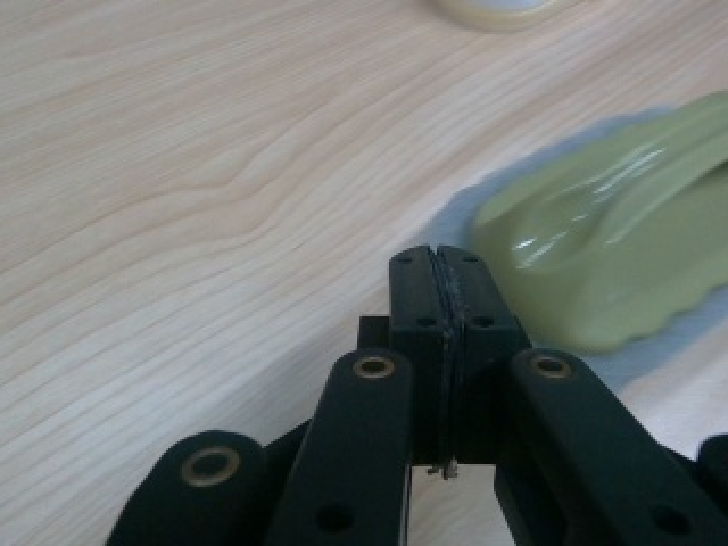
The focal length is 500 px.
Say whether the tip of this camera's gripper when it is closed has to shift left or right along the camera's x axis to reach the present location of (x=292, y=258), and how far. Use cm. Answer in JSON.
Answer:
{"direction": "left", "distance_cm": 4.0}

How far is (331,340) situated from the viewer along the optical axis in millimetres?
161

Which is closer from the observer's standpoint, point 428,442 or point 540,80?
point 428,442

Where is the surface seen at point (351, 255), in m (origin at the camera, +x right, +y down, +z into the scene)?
(-0.004, -0.006, 0.178)

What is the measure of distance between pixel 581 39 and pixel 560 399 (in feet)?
0.76

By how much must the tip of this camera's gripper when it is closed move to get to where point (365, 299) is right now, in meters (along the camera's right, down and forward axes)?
(-0.014, 0.001, 0.056)

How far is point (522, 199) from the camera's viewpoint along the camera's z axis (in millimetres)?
138

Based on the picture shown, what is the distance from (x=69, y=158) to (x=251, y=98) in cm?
7.7

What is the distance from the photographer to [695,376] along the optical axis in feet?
0.50

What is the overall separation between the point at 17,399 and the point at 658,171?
204 mm

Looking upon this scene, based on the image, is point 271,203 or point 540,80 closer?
point 271,203

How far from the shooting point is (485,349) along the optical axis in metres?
0.08

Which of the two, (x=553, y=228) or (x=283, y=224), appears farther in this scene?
(x=283, y=224)

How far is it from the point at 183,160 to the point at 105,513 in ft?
0.42

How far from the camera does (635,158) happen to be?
5.72 inches

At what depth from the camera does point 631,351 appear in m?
0.16

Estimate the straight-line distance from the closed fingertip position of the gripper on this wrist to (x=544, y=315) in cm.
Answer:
3.0

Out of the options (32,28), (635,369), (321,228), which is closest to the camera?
(635,369)

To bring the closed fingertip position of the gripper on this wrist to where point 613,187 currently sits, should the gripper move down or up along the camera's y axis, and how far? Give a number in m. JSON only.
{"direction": "up", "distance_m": 0.033}

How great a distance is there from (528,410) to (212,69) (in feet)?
0.72

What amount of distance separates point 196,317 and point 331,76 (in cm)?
12.7

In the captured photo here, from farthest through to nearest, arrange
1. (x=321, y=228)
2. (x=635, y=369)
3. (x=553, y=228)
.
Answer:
(x=321, y=228) → (x=635, y=369) → (x=553, y=228)

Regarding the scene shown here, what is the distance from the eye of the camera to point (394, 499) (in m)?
0.05

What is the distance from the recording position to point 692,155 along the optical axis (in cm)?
14.3

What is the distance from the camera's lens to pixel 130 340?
16.3 cm

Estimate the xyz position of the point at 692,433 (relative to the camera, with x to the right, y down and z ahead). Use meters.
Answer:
(0.099, 0.048, 0.143)

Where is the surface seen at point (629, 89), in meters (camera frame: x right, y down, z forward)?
(0.122, -0.084, 0.220)
